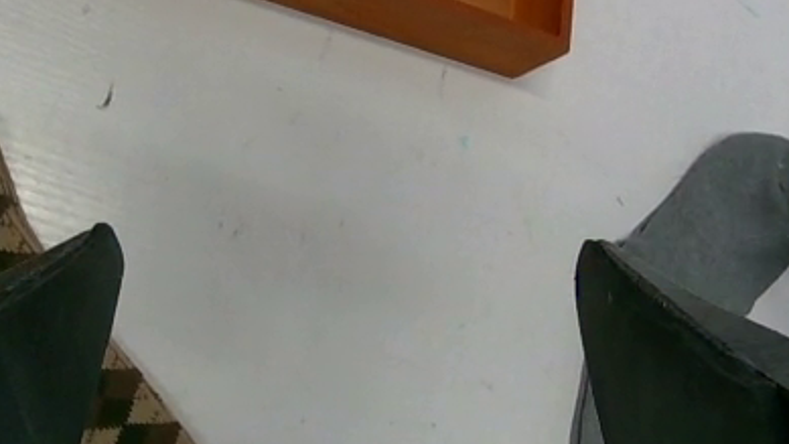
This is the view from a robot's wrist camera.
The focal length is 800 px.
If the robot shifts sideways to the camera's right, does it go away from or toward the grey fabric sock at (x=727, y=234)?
Toward.

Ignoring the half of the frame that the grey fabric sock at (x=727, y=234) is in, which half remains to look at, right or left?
Left.

